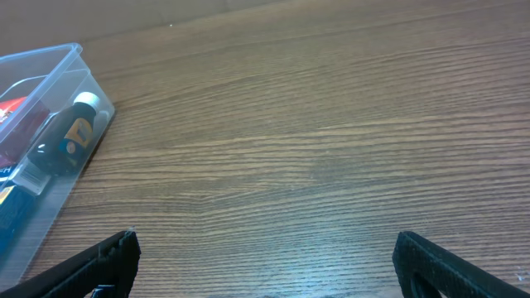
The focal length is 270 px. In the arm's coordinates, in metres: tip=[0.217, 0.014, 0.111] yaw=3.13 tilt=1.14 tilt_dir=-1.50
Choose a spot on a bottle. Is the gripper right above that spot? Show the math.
Bottle: pixel (71, 132)
Spot straight below the gripper: below the picture
Offset right in the picture: about -0.249 m
Offset up in the picture: about 0.181 m
Picture right, in the arm's axes = (cos(yaw), sin(yaw)) = (cos(3.13), sin(3.13)) = (-1.000, 0.012)
Picture up, in the arm's axes = (-sin(yaw), cos(yaw)) = (-0.012, -1.000)
Move = offset right * picture right + offset up * picture up = -0.249 * (-1.000, 0.012) + 0.181 * (-0.012, -1.000) = (0.247, -0.184) m
Goal = tip + move = (0.217, 0.014) + (0.247, -0.184) = (0.464, -0.170) m
Length of the move = sqrt(0.247^2 + (-0.184)^2) = 0.308 m
Lined up (within 0.02 m)? 0.308 >= 0.02, so no
